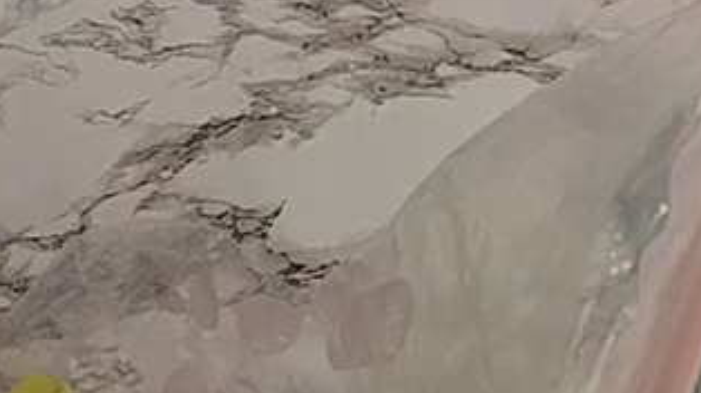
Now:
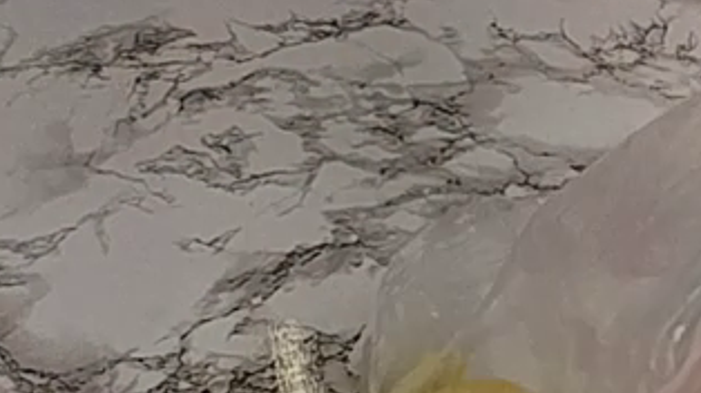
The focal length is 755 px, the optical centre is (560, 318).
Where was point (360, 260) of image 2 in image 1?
[281, 132]
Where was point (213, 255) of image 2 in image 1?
[119, 128]
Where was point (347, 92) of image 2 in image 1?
out of view
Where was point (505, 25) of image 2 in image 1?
out of view
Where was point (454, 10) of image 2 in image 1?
out of view
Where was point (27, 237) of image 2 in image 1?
out of view
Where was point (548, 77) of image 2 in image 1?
out of view
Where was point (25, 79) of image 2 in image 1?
out of view
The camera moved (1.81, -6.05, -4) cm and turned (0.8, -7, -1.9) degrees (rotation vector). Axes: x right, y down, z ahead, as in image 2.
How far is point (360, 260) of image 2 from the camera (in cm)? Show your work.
Same point in image 1: (281, 132)
Lens distortion: too large to triangulate
Depth ≈ 41.3 cm
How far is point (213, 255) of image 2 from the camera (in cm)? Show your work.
Same point in image 1: (119, 128)
Lens distortion: too large to triangulate
Depth ≈ 38.1 cm
